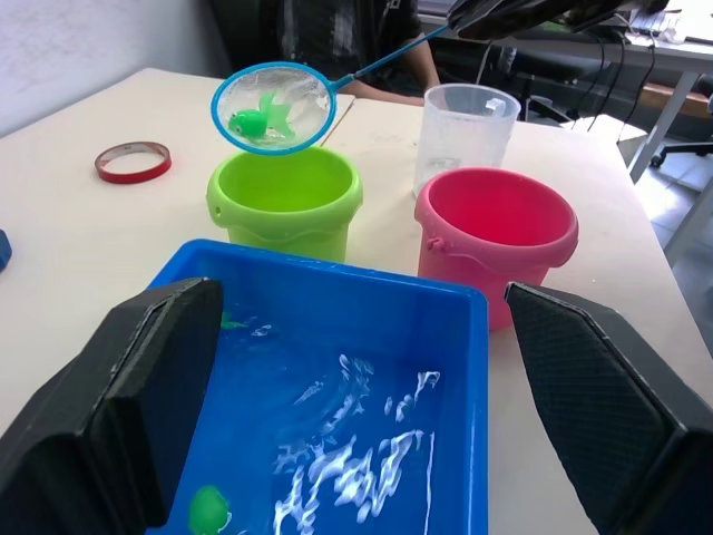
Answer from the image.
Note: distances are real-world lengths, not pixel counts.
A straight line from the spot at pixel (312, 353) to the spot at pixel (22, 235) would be 0.331 m long.
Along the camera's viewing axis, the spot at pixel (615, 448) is 0.063 m out.
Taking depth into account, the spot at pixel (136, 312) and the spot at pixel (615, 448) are 0.076 m apart.
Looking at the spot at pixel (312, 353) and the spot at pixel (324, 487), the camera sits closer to the spot at pixel (324, 487).
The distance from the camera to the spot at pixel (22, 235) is 0.419 m.
